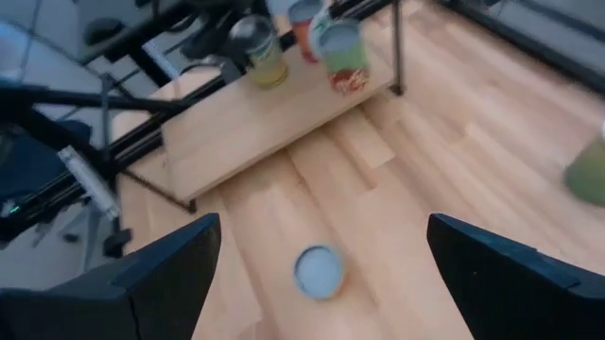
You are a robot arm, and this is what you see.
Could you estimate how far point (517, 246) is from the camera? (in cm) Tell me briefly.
The distance from the camera to point (517, 246) is 7.7 cm.
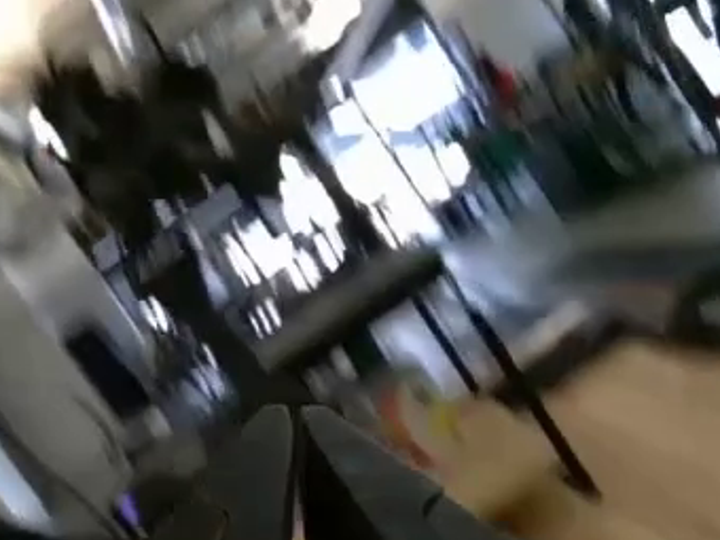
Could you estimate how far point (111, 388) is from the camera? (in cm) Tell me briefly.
The distance from the camera to point (111, 388) is 431.5 cm.
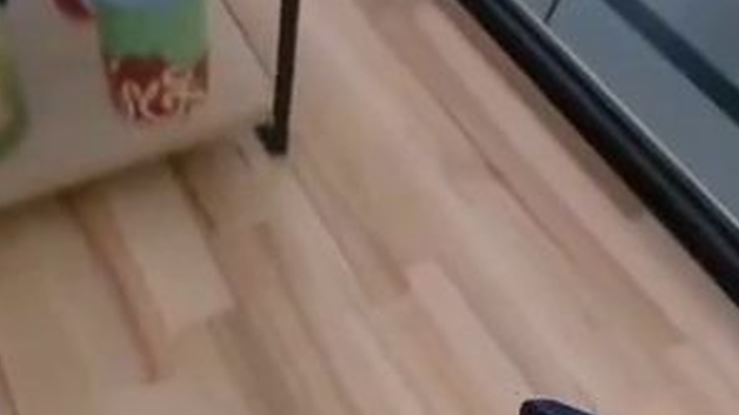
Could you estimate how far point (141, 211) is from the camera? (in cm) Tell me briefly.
The distance from the camera to point (141, 211) is 48.4 cm.
